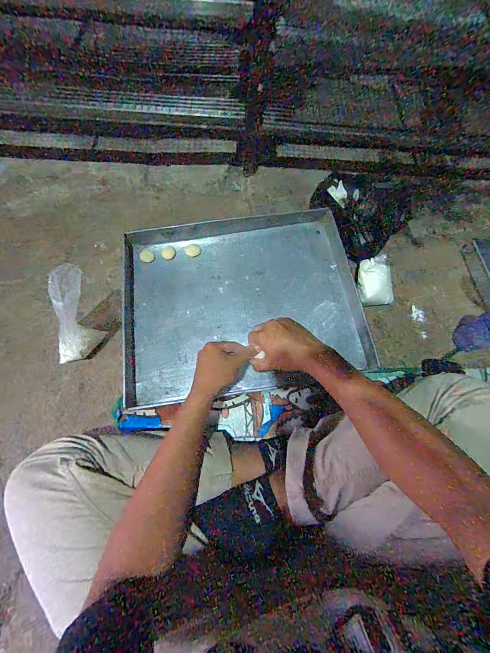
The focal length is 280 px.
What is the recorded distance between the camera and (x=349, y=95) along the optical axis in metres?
0.631

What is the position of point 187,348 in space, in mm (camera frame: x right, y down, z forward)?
(-129, 48, 632)

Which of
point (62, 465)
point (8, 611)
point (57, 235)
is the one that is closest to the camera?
point (62, 465)

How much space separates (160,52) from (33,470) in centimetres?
92.9

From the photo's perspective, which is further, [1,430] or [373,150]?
[373,150]

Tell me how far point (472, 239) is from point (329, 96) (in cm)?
45.8

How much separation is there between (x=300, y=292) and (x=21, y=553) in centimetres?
65.5

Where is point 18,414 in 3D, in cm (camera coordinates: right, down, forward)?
(-46.0, 17.9, 57.8)

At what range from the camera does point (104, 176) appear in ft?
2.618

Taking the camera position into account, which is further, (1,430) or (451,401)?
(1,430)

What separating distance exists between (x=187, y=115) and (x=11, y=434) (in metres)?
0.888

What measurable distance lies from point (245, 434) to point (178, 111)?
0.861m

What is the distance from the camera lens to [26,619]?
0.475 m

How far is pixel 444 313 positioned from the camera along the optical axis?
711 millimetres

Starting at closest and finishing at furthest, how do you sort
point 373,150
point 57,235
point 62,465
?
point 62,465 → point 373,150 → point 57,235

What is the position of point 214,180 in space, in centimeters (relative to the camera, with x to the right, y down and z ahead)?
(-8.8, -41.9, 81.9)

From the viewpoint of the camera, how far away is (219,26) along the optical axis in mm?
652

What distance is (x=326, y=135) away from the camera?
709 millimetres

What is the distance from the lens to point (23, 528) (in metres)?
0.382

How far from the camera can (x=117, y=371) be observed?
608mm

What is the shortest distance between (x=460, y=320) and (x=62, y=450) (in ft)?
2.873

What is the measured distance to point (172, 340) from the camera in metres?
0.636

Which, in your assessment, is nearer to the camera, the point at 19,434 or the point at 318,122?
the point at 19,434
